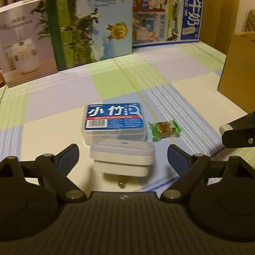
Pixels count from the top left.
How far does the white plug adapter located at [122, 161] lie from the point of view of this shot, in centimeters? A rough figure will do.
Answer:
Looks like 15cm.
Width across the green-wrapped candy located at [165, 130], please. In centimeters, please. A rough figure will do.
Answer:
It's about 2cm across.
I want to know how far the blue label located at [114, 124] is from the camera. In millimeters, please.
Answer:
About 208mm.
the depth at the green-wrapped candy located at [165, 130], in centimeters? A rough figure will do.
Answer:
The depth is 22cm.
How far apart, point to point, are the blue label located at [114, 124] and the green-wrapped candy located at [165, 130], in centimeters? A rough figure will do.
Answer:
Approximately 7cm.
